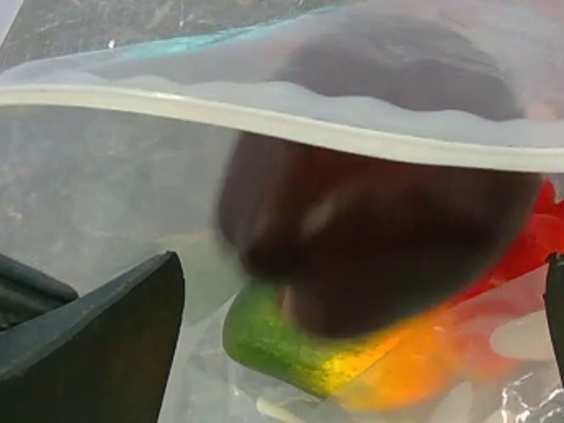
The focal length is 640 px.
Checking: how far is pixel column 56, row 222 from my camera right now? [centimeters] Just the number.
48.7
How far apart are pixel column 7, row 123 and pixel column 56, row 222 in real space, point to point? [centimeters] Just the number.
12.6
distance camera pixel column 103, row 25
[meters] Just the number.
0.524
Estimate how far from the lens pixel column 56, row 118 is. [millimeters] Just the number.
523
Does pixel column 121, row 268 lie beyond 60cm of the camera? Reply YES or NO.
NO.
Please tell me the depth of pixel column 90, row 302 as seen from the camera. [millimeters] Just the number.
116
